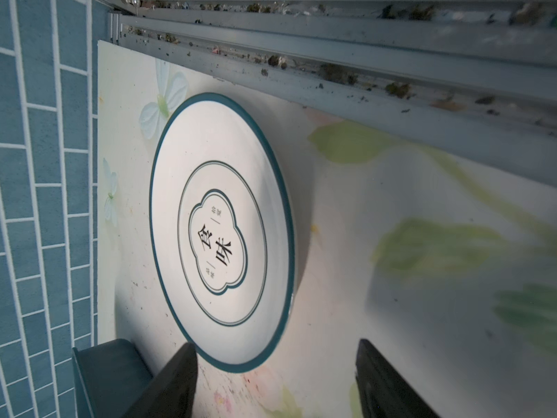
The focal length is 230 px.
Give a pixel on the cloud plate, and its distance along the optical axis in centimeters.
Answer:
(222, 231), 18.1 centimeters

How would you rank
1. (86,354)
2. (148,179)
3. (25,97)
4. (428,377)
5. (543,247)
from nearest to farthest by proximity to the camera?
(543,247) < (428,377) < (148,179) < (86,354) < (25,97)

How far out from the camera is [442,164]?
89mm

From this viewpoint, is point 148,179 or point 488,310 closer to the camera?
point 488,310

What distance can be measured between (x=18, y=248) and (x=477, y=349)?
0.658m

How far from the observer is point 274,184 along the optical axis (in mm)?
137

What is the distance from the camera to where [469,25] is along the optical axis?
0.106m

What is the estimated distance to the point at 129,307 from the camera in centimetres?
36.9

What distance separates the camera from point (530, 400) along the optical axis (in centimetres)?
7.5

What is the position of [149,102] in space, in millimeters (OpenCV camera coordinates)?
(-143, -109, 260)

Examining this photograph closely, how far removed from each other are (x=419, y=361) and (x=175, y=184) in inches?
8.39

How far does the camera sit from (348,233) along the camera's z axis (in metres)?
0.113

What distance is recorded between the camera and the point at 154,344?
304 millimetres

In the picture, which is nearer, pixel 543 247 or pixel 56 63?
pixel 543 247

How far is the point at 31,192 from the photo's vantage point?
0.407 meters

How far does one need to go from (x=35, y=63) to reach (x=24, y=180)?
18.0 centimetres

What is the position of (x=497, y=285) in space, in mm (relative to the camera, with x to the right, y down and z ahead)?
(73, 24, 80)

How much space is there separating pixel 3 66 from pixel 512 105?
55.8 cm
